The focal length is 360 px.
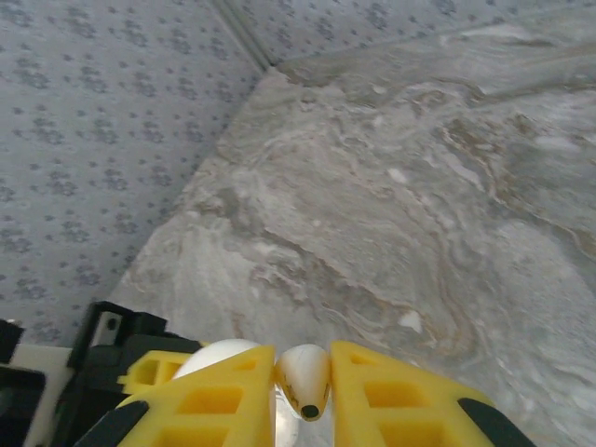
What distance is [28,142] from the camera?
574 mm

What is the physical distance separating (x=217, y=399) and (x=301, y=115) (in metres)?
0.597

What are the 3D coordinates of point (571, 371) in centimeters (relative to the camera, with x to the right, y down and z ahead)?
(18.9, 10.2, 25.0)

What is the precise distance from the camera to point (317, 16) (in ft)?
2.182

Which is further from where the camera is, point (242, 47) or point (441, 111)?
point (242, 47)

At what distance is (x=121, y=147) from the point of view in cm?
67.2

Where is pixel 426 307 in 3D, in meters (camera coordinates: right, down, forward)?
(0.116, 0.076, 0.329)

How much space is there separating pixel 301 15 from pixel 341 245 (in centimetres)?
49.6

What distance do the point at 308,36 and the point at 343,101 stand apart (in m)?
0.233

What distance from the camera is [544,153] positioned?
0.346m

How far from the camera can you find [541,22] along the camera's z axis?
0.439m

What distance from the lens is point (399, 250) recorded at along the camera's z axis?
376 millimetres

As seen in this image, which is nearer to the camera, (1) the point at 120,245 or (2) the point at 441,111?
(2) the point at 441,111

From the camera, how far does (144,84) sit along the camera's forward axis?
0.679 meters

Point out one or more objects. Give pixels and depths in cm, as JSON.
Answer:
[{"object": "held bud", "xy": [304, 377], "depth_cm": 8.5}]

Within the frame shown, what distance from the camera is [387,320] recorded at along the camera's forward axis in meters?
0.342

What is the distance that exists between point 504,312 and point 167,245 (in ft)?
1.723

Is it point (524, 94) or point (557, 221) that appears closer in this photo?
point (557, 221)
